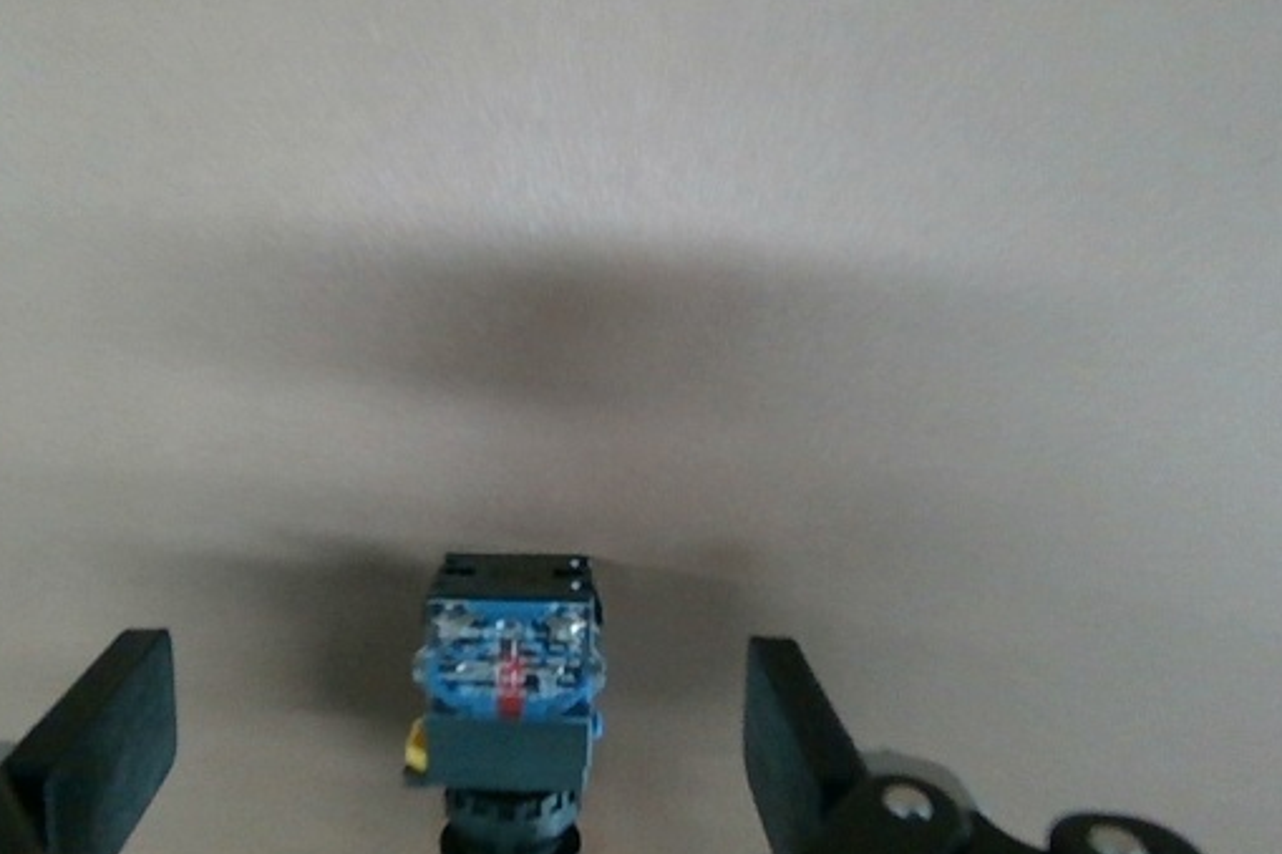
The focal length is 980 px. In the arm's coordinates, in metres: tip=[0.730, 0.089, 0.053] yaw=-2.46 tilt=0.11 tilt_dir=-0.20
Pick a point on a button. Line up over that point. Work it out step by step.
Button: at (507, 668)
Going straight down, the gripper lands at: (480, 624)
Offset right in the picture ≈ 0.005 m
Offset up in the picture ≈ -0.007 m
Picture right, in the arm's axes = (cos(yaw), sin(yaw)) = (cos(-2.46), sin(-2.46)) = (-0.777, -0.630)
Picture up, in the arm's axes = (-sin(yaw), cos(yaw)) = (0.630, -0.777)
Move = offset right × picture right + offset up × picture up = 0.005 × (-0.777, -0.630) + (-0.007) × (0.630, -0.777) = (-0.008, 0.002) m
Target = tip + move = (0.730, 0.089) + (-0.008, 0.002) = (0.722, 0.091) m
Length of the move = √((-0.008)² + 0.002²) = 0.008 m
Lined up to begin with (within 0.02 m)? 0.008 < 0.02, so yes
